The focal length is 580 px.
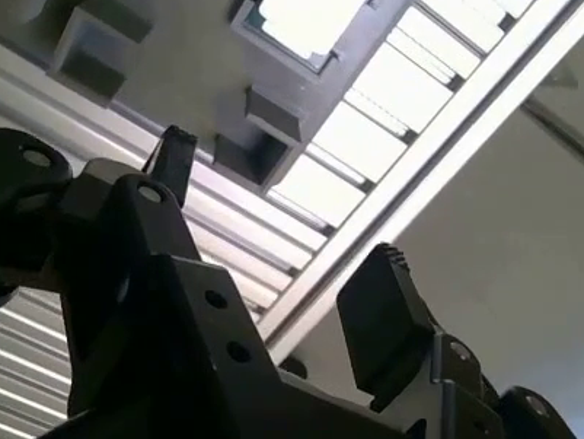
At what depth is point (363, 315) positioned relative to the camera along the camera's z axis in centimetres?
14.0

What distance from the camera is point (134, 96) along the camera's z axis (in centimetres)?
32.0

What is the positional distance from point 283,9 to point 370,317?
0.198m

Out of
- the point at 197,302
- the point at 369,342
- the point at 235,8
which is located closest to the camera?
the point at 197,302

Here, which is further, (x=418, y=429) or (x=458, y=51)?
(x=458, y=51)

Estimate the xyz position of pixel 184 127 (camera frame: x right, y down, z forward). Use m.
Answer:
(-0.062, -0.053, 0.331)

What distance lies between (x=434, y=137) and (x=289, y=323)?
16.7 cm

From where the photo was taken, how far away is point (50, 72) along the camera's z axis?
0.270 meters

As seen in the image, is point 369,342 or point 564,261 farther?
point 564,261

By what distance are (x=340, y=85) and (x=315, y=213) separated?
0.285 feet

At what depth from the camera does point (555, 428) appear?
0.105 meters

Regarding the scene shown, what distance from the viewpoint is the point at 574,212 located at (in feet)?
4.497

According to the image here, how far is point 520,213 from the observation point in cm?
136.7

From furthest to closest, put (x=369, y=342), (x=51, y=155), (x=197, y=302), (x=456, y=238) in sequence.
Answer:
(x=456, y=238) > (x=369, y=342) > (x=51, y=155) > (x=197, y=302)

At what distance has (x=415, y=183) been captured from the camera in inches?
14.41

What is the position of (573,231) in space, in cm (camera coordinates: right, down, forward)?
(66.8, 2.8, 140.1)

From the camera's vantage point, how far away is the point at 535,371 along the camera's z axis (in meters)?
1.646

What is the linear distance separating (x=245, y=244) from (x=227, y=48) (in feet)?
0.430

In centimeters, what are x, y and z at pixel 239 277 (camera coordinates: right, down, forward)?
(-3.6, 4.0, 39.4)

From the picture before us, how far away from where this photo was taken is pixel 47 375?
43.4cm

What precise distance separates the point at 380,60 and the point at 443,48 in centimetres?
3.5

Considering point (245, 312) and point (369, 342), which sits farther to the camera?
point (369, 342)
